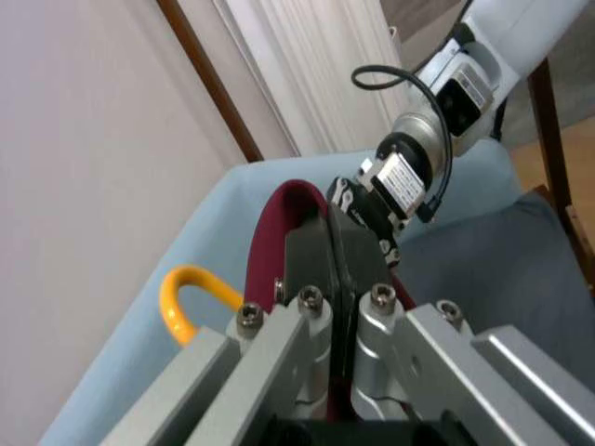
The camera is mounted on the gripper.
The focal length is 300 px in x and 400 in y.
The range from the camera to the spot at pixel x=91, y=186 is 69.7 cm.
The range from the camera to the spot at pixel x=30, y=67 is 65.6 cm.
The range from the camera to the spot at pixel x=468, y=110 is 34.1 cm.
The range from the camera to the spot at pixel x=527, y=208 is 59.7 cm.
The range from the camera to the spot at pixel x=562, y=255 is 51.2 cm.
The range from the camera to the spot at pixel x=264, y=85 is 126.2 cm.
